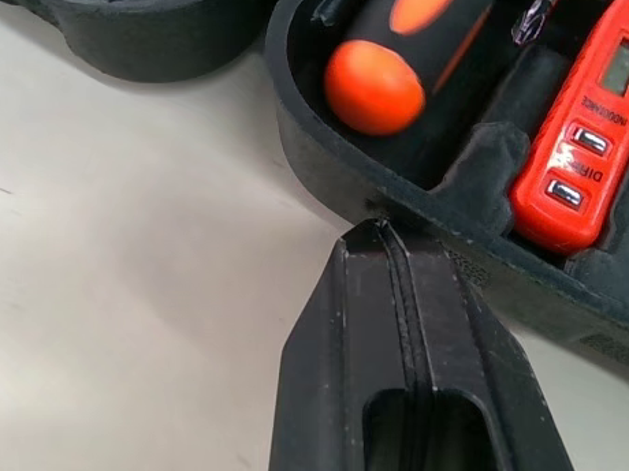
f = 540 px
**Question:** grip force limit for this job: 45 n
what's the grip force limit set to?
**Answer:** 45 n

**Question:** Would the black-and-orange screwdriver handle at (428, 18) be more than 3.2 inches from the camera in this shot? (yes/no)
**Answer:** Yes

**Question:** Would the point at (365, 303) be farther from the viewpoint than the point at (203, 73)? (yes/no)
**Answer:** No

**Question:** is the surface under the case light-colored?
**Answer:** yes, it's light

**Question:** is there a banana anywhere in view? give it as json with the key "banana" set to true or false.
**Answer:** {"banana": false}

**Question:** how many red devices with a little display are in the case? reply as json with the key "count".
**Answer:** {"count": 1}

